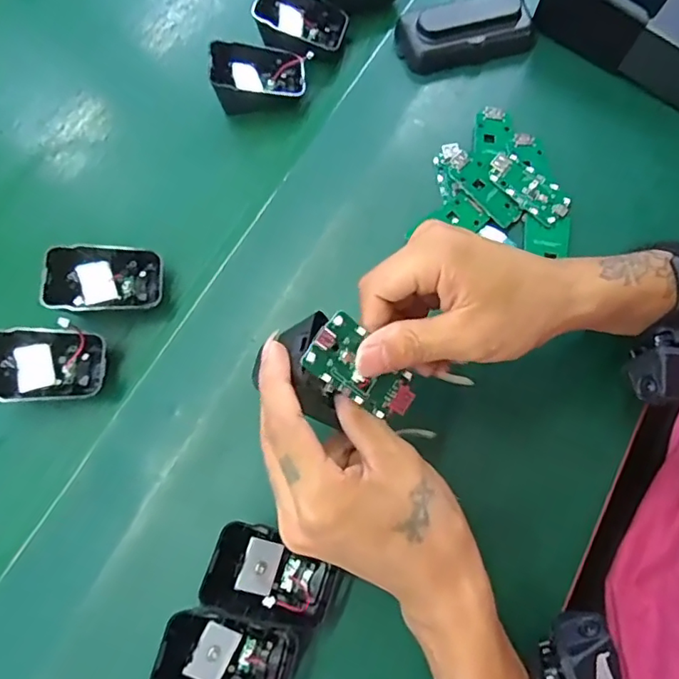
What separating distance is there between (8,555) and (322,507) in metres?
0.252

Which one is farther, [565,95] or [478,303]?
[565,95]

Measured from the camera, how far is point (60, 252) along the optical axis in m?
0.369

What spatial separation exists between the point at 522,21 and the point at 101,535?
48.3 cm

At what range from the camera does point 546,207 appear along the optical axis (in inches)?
14.51

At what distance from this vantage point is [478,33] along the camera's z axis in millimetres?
393

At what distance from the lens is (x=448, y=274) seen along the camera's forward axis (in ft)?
0.814

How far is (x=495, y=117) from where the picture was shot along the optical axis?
1.280ft

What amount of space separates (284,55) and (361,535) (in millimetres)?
356

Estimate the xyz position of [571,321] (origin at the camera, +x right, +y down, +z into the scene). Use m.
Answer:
(0.123, -0.010, 0.267)

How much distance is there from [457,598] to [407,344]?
11.9 centimetres

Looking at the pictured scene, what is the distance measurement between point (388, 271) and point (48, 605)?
1.036 ft

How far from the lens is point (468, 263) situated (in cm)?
24.8

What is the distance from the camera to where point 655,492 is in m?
0.410

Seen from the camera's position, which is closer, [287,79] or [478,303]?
[478,303]

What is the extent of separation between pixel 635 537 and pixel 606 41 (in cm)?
38.2

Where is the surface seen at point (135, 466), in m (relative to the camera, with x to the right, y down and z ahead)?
(-0.128, 0.080, 0.365)

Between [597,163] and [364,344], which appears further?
[597,163]

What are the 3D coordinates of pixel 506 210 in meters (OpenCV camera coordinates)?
(0.123, -0.095, 0.373)

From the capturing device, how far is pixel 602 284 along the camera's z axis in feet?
0.875

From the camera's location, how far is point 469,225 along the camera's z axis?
0.374 metres
